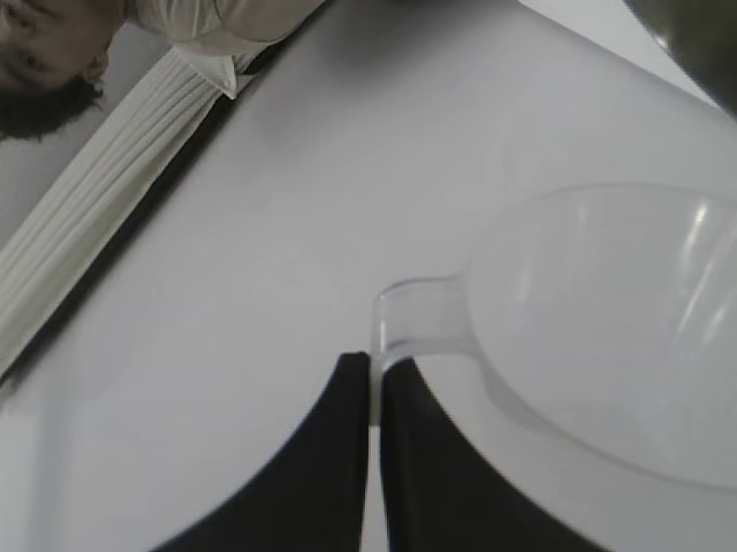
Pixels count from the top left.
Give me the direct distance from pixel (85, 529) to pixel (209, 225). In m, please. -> 0.438
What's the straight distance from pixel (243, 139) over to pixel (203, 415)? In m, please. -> 0.489
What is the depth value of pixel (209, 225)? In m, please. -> 0.923
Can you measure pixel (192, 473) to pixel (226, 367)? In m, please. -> 0.126
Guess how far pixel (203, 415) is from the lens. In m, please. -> 0.710
